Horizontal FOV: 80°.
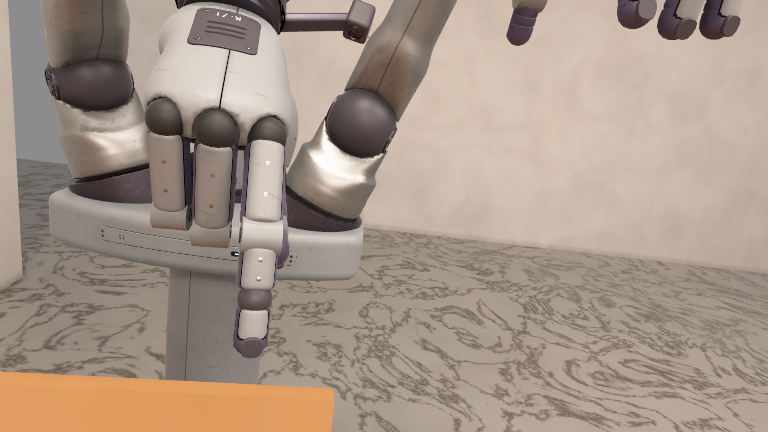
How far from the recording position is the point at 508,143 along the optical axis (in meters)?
3.471

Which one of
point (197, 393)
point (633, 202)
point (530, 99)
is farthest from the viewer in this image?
point (633, 202)

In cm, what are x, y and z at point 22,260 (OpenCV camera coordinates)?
(-169.7, 20.9, 214.5)

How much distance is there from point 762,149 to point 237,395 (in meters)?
4.866

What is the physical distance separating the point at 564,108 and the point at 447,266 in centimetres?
155.4

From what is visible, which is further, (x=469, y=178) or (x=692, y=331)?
(x=469, y=178)

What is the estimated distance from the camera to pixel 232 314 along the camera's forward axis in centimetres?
76.9

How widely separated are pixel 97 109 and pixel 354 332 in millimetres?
1511

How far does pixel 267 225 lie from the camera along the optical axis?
20.2 cm

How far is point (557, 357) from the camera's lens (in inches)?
82.21

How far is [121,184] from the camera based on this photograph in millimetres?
681

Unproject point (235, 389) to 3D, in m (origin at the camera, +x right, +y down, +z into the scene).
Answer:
(-0.049, 0.058, 0.152)

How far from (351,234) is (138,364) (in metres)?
1.262

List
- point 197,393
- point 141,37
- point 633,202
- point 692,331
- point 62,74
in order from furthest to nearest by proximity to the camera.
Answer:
point 633,202 > point 141,37 > point 692,331 > point 62,74 > point 197,393

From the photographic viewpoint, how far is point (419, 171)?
3.440 m

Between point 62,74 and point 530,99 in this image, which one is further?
point 530,99

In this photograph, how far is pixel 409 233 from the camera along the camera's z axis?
3.554 metres

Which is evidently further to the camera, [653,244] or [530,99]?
[653,244]

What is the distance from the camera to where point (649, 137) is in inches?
142.23

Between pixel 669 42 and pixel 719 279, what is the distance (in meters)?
1.937

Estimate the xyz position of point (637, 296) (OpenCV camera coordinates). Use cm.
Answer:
(168.1, 53.4, 303.0)

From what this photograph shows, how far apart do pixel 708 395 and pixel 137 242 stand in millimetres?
2329

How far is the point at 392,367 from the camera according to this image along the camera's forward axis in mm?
1803
